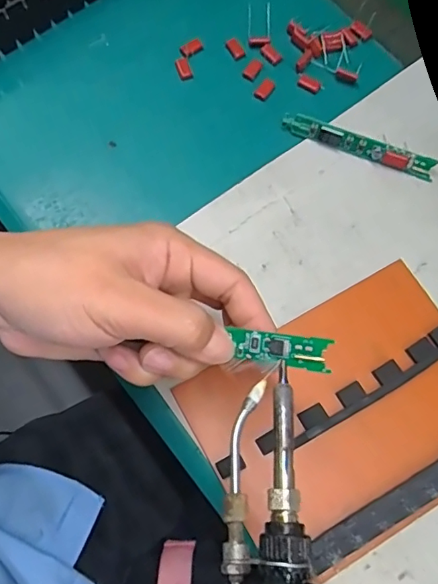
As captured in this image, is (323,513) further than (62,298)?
Yes

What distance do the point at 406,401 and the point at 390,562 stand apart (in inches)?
3.53

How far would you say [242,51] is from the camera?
1.269 ft

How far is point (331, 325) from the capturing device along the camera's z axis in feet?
1.068

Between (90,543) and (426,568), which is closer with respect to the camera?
(426,568)

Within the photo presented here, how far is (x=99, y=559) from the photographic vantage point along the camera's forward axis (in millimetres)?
439

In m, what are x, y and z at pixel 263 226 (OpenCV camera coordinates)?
(0.030, -0.044, 0.347)

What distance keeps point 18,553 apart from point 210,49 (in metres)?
0.417

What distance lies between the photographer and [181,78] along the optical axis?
380 millimetres

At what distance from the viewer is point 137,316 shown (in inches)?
8.38

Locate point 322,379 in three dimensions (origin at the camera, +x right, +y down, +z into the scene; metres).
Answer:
(0.063, 0.053, 0.311)

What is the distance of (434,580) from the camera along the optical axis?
0.929ft

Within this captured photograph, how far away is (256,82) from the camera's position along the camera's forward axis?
0.381m

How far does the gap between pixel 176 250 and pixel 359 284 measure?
0.486ft

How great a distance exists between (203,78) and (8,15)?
0.473ft

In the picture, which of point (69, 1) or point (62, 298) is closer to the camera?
point (62, 298)

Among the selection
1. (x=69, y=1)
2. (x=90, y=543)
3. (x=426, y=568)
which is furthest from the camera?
(x=90, y=543)

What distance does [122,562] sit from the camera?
46.6 cm

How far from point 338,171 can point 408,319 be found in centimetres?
11.3

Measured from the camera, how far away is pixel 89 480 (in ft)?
1.512

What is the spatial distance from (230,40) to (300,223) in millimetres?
155

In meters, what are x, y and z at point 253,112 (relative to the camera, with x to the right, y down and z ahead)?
(0.025, -0.131, 0.376)

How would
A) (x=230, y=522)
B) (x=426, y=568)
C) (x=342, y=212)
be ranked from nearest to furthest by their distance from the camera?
(x=230, y=522) → (x=426, y=568) → (x=342, y=212)
